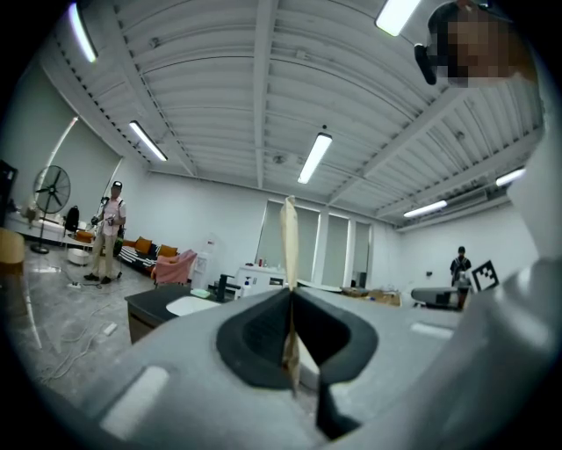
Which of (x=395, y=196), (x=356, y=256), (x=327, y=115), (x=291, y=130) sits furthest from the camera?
(x=356, y=256)

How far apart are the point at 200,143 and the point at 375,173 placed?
3.39m

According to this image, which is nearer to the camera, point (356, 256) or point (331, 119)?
point (331, 119)

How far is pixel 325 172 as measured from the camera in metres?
2.50

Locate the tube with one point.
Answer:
(289,239)

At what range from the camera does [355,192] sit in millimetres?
2938

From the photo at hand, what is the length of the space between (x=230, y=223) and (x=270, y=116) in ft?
7.98

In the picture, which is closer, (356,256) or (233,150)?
(233,150)

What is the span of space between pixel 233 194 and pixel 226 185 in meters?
0.32

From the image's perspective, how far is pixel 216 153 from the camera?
2.32 meters

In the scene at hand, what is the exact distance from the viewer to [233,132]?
5.869ft

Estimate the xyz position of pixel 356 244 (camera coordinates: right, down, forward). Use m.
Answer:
(2.084, 0.632, 3.663)

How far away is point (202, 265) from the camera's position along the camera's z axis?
2.39 m

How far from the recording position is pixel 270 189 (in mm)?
3195

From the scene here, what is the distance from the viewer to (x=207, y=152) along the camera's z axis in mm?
2305

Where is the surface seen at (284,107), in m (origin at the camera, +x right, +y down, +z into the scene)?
(-0.037, -1.436, 1.330)

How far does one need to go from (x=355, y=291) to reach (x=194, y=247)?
3.84m

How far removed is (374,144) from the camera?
156.4 centimetres
